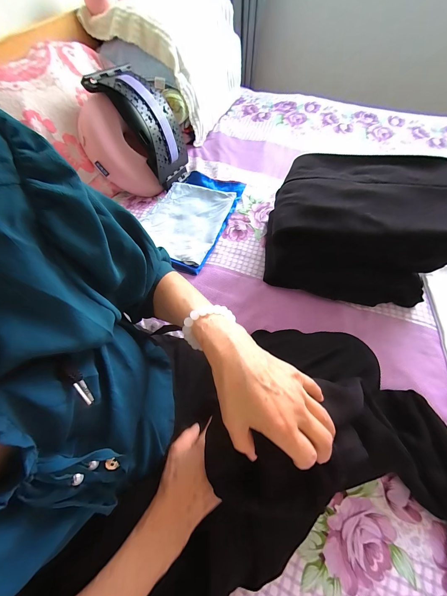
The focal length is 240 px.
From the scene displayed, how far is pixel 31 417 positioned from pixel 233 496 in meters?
0.22

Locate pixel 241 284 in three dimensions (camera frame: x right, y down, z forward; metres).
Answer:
(0.041, -0.029, 0.561)

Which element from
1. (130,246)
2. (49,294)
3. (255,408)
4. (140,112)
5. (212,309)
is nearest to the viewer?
(49,294)

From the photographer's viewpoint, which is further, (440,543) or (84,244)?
(440,543)

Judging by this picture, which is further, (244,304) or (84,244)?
(244,304)

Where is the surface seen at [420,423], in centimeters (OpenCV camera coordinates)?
(31.4, 20.1, 39.1)

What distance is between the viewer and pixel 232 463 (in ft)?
0.90

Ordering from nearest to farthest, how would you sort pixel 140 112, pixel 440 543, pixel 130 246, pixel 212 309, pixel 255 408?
pixel 255 408, pixel 130 246, pixel 212 309, pixel 440 543, pixel 140 112

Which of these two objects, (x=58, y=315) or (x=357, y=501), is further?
(x=357, y=501)

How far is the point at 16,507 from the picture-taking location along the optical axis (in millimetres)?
173

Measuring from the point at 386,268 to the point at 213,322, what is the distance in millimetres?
401

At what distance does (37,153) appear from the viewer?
143 millimetres

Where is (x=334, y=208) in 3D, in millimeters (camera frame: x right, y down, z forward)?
(188, -150, 424)

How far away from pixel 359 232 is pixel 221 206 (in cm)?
37.9

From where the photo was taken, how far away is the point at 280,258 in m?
0.49

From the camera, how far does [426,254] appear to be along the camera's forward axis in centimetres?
42.8

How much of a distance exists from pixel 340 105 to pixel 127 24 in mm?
778

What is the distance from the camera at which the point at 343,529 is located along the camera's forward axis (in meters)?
0.35

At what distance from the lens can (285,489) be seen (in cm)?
26.1

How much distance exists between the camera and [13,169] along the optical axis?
0.446ft

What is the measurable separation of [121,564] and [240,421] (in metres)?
0.18

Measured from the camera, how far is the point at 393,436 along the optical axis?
1.027 ft

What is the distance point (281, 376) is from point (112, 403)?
0.17 m
